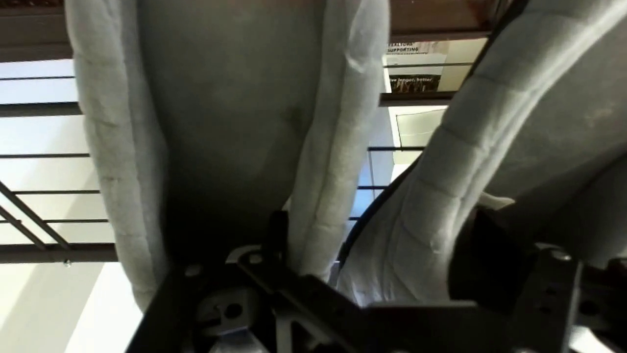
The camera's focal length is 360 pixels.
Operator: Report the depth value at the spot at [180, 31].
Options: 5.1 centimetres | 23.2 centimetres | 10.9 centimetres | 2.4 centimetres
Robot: 10.9 centimetres
